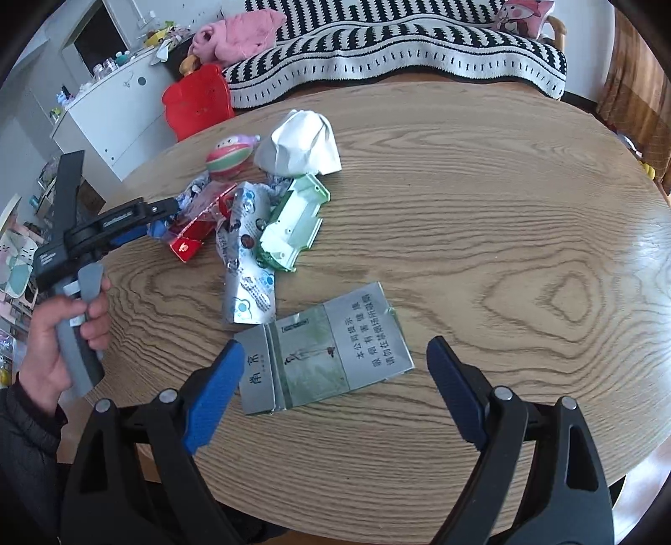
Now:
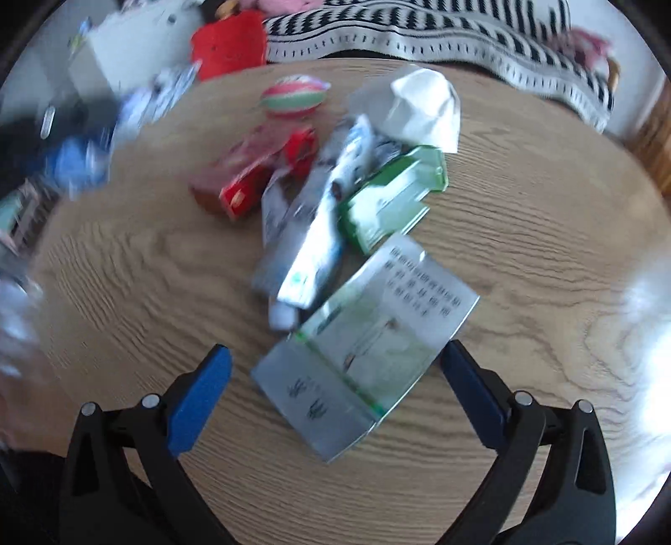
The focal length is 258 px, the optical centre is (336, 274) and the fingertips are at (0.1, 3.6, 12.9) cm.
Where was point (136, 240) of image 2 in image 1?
[135, 284]
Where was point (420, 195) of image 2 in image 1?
[314, 211]
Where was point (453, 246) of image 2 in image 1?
[332, 246]
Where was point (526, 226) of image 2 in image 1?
[410, 212]
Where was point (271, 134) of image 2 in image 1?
[206, 195]
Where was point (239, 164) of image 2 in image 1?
[185, 223]
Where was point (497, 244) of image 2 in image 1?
[375, 235]
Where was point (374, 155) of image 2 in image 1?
[272, 196]
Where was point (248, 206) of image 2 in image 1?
[192, 253]
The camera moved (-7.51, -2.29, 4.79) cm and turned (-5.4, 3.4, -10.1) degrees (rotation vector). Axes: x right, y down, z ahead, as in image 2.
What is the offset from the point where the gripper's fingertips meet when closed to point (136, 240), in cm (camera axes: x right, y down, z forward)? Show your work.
Same point in image 1: (135, 284)
Lens distortion: too large to triangulate
Depth by eye ≈ 17.1 cm
Right of the camera ≈ -17.3 cm
Down from the camera ≈ -2.9 cm
Offset = (right, down, depth) - fingertips = (-17.3, -2.9, 17.1) - (0.1, 3.6, 12.9) = (-17.4, -6.5, 4.2) cm
Between the fingers? no
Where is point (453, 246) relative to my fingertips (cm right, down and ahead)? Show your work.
Same point in image 1: (332, 246)
Lens distortion: small
Corrected for the turn = (332, 246) rotated by (5.4, -3.4, 10.1) degrees = (324, 219)
Disparity in x = 324 - 453 = -129 px
Pixels from centre = 324 - 336 = -12 px
Depth = (focal length * move right - pixels from centre * move ahead) / disparity = (258 * (-7.51) - (-12) * 4.79) / (-129) = (-1937.58 - (-57.48)) / (-129) = -1880.1 / (-129) = 14.6 cm
Right of the camera ≈ 7.1 cm
Down from the camera ≈ -1.8 cm
Offset = (right, down, depth) - fingertips = (7.1, -1.8, 14.6) - (0.1, 3.6, 12.9) = (7.0, -5.4, 1.7) cm
Between the fingers? no
